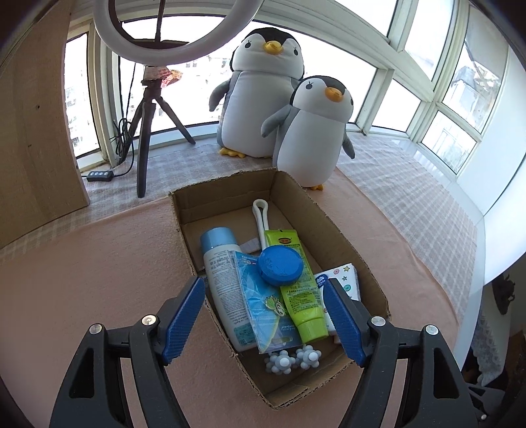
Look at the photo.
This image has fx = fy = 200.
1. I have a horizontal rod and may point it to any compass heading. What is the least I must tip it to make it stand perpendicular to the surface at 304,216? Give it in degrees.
9
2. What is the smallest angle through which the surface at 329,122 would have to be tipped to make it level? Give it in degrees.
79
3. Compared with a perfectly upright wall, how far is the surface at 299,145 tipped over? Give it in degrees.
11
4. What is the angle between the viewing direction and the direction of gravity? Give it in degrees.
44
